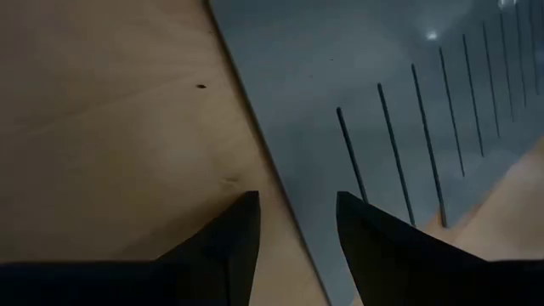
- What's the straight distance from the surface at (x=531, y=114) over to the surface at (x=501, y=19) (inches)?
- around 4.3 in
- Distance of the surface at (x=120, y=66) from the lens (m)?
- around 0.082 m
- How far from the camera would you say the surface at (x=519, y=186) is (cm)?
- around 26.5 cm
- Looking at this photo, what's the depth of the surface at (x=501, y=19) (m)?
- around 0.214 m
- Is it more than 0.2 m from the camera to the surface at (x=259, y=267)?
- nope
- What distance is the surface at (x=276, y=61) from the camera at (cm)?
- around 11.2 cm
